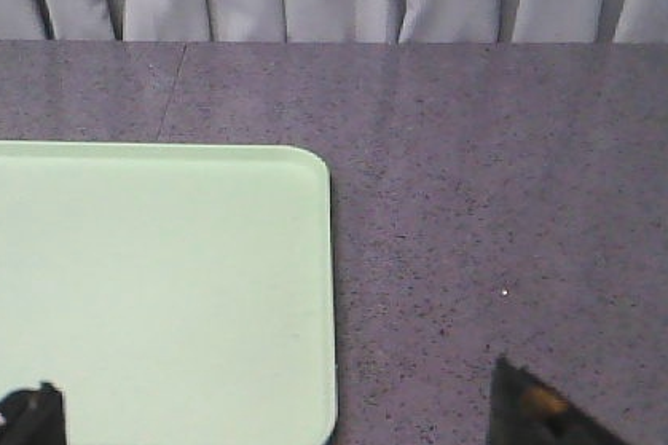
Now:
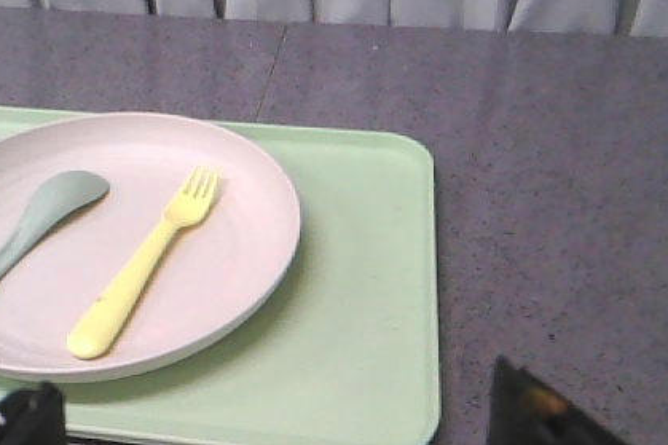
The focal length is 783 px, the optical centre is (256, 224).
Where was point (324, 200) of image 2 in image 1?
[225, 214]
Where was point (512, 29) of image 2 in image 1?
[402, 41]
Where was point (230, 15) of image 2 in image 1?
[129, 37]
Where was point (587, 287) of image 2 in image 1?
[474, 283]
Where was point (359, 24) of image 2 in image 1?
[256, 42]
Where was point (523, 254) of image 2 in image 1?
[415, 255]
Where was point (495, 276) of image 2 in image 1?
[389, 278]
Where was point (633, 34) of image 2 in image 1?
[514, 41]
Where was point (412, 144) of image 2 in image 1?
[309, 156]
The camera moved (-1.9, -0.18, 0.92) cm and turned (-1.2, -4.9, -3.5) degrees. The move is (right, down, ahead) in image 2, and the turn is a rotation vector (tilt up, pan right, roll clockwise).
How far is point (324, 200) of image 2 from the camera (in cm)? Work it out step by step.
In image 1: (225, 214)
Lens distortion: small
Without the rotation = (225, 214) rotated by (1.2, 4.9, 3.5) degrees = (293, 198)
Shift in x = 293 - 324 = -31 px
Pixels from centre = 293 - 256 = 37 px
Depth = (focal length * move right - pixels from centre * move ahead) / shift = (783 * (-1.9) - 37 * 0.92) / (-31) = (-1487.7 - 34.04) / (-31) = -1521.74 / (-31) = 49.1 cm
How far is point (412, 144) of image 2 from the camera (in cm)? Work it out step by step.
In image 1: (309, 156)
Lens distortion: small
Without the rotation = (309, 156) rotated by (1.2, 4.9, 3.5) degrees = (382, 144)
Shift in x = 382 - 412 = -30 px
Pixels from centre = 382 - 256 = 126 px
Depth = (focal length * move right - pixels from centre * move ahead) / shift = (783 * (-1.9) - 126 * 0.92) / (-30) = (-1487.7 - 115.92) / (-30) = -1603.62 / (-30) = 53.5 cm
